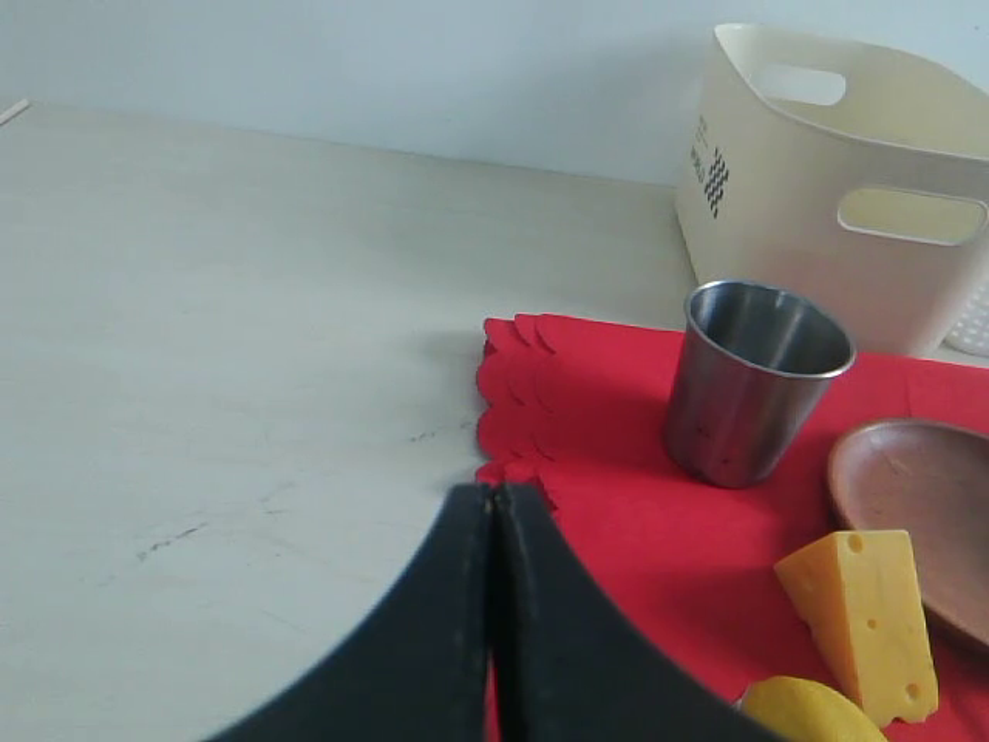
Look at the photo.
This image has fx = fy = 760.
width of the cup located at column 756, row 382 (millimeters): 64
